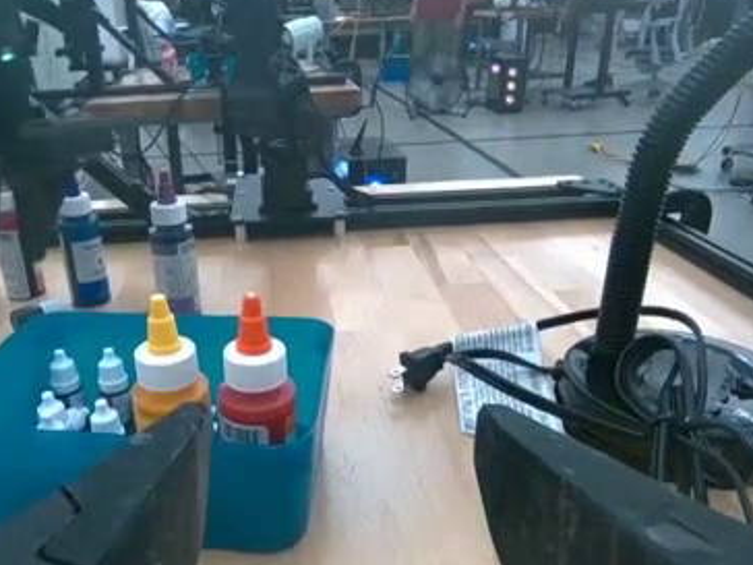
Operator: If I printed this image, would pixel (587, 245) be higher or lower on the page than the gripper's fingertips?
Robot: Higher.
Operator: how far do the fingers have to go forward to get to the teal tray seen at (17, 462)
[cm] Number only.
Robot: 16.4
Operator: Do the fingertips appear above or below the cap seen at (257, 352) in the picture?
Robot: Below.
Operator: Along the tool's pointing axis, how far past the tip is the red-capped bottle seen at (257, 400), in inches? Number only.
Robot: 5.9
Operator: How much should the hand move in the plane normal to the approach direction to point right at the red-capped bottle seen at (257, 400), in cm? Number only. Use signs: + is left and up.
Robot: (2.0, -6.0)
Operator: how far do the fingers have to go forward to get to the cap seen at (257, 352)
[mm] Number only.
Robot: 157
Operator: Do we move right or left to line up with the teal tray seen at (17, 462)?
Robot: left
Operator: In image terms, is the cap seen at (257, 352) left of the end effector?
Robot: Yes.
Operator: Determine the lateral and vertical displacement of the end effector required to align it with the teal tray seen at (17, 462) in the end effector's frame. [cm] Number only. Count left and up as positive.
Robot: (12.8, -9.8)
